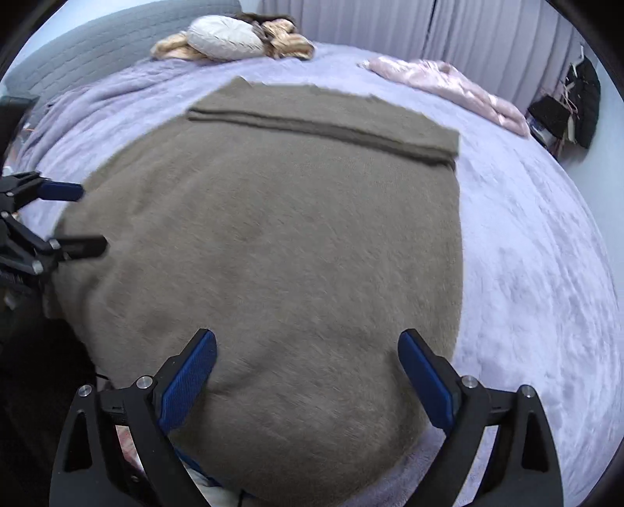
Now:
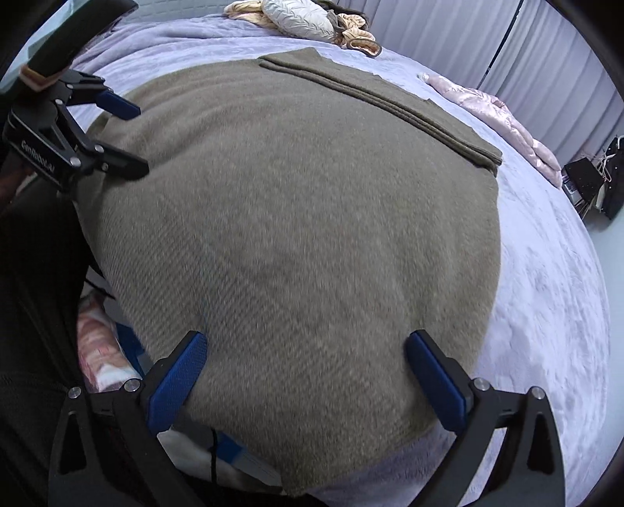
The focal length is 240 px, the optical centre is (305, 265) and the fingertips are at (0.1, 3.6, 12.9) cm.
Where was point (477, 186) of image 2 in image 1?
[433, 196]
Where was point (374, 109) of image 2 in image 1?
[308, 141]
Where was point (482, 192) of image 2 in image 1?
[439, 202]
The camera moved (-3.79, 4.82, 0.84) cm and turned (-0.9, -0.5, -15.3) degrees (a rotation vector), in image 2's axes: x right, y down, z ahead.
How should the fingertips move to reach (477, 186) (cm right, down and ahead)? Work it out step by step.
Same point in image 1: (433, 196)
Lens distortion: too large to triangulate
Estimated depth: about 19.1 cm
Right of the camera: about 17.8 cm
Down from the camera: about -8.2 cm
From the fingertips = (right, down, depth) - fingertips = (17.8, -8.2, 19.1) - (0.1, 3.6, 12.9) = (17.7, -11.8, 6.2) cm
Between the fingers? no
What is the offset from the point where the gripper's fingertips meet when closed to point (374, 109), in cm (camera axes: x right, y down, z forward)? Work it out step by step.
Same point in image 1: (308, 141)
Lens distortion: too large to triangulate
Estimated depth: about 22.9 cm
Right of the camera: about 8.1 cm
Down from the camera: about -18.4 cm
From the fingertips = (right, down, depth) - fingertips = (8.1, -18.4, 22.9) - (0.1, 3.6, 12.9) = (8.0, -22.0, 10.0) cm
Between the fingers? no
